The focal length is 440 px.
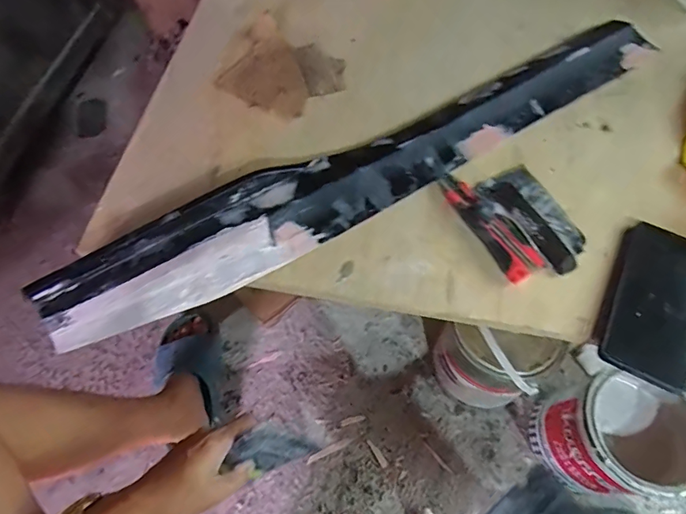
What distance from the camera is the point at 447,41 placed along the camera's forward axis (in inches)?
24.26

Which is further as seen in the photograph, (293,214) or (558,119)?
(558,119)

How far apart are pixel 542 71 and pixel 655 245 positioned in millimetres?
250

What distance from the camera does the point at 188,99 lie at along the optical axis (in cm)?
56.0

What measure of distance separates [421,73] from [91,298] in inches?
18.74

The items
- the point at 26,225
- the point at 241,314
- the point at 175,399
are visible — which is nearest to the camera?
the point at 175,399

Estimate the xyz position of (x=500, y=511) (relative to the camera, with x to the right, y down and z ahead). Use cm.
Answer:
(16.9, 27.3, 47.2)

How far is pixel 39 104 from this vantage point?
1022 mm

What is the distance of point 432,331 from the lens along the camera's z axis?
0.84m

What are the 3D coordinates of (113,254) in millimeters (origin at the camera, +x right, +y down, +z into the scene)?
(-218, -2, 419)

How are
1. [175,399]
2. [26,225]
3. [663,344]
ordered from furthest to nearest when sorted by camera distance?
[26,225]
[175,399]
[663,344]

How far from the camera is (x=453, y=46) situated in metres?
0.61

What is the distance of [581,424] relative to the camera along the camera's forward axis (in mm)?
600

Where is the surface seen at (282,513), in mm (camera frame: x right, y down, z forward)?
(-98, 418, 718)

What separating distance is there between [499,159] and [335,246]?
0.22 m

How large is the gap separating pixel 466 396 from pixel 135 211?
1.797ft

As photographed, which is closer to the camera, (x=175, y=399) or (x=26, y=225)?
(x=175, y=399)

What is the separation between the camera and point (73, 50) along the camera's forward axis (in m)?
1.09

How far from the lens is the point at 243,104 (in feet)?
1.83

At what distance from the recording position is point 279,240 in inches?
17.91

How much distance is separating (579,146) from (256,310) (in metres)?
0.61

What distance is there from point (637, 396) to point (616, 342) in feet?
1.08

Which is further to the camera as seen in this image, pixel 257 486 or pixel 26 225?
pixel 26 225
